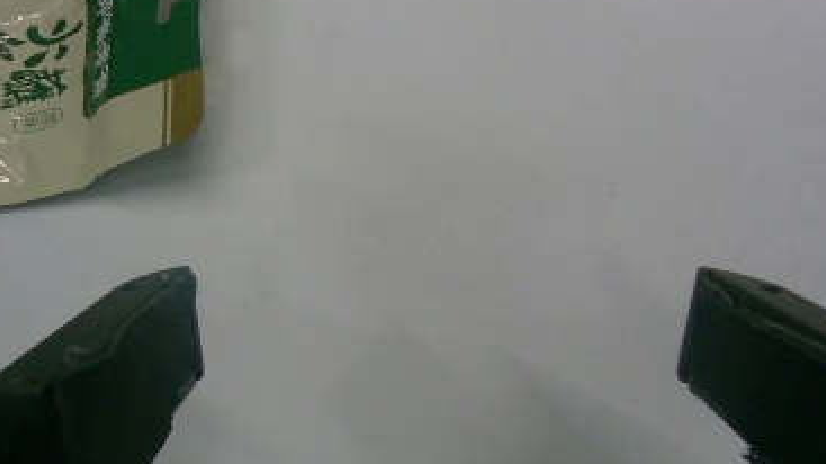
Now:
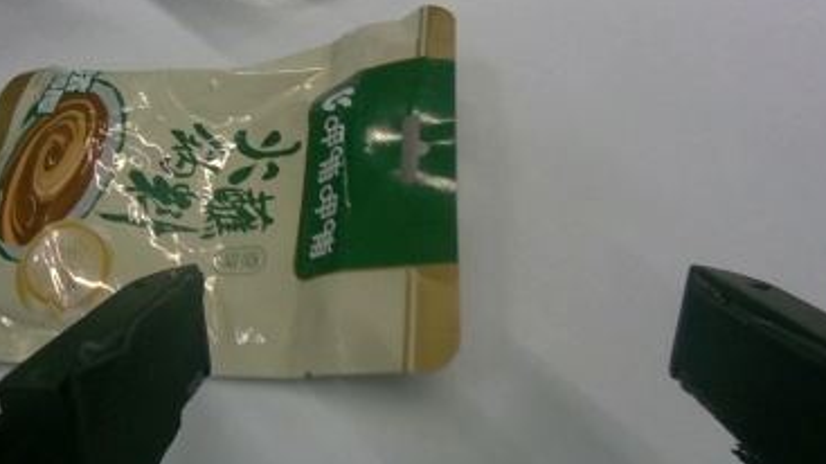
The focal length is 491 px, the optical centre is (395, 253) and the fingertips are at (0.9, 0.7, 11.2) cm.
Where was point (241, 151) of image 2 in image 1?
[33, 41]
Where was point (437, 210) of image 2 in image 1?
[185, 36]
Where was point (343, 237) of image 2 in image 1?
[115, 73]
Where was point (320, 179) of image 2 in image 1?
[97, 41]
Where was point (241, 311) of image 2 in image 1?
[44, 156]
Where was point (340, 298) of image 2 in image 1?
[116, 115]
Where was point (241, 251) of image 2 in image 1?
[41, 113]
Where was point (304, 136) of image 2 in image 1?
[84, 15]
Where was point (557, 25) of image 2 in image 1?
out of view
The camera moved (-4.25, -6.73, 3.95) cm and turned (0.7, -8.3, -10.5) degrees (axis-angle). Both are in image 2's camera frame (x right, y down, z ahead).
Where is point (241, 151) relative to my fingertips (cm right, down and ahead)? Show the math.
In image 1: (33, 41)
Lens distortion: small
With the camera's turn undone = (33, 41) rotated by (-0.7, 8.3, 10.5) degrees = (173, 14)
Disparity in y = 14 - 151 = -137 px
Pixels from centre = 14 - 253 = -239 px
Depth = (focal length * move down - pixels from centre * move ahead) / disparity = (491 * (-6.73) - (-239) * 3.95) / (-137) = (-3304.43 - (-944.05)) / (-137) = -2360.38 / (-137) = 17.2 cm
Right of the camera = (x - centre x) * depth / focal length = (241 - 395) * 17.2 / 491 = -5.4 cm
Down from the camera = (y - centre y) * depth / focal length = (151 - 253) * 17.2 / 491 = -3.6 cm
Offset = (right, down, depth) - fingertips = (-5.4, -3.6, 17.2) - (0.9, 0.7, 11.2) = (-6.3, -4.3, 6.0) cm
Is that point where the fingertips would close? no
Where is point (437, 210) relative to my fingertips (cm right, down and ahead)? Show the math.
In image 1: (185, 36)
Lens distortion: small
With the camera's turn undone = (185, 36) rotated by (-0.7, 8.3, 10.5) degrees = (305, 26)
Disparity in y = 26 - 210 = -184 px
Pixels from centre = 26 - 253 = -227 px
Depth = (focal length * move down - pixels from centre * move ahead) / disparity = (491 * (-6.73) - (-227) * 3.95) / (-184) = (-3304.43 - (-896.65)) / (-184) = -2407.78 / (-184) = 13.1 cm
Right of the camera = (x - centre x) * depth / focal length = (437 - 395) * 13.1 / 491 = 1.1 cm
Down from the camera = (y - centre y) * depth / focal length = (210 - 253) * 13.1 / 491 = -1.1 cm
Offset = (right, down, depth) - fingertips = (1.1, -1.1, 13.1) - (0.9, 0.7, 11.2) = (0.2, -1.8, 1.9) cm
Is that point where the fingertips would close? no
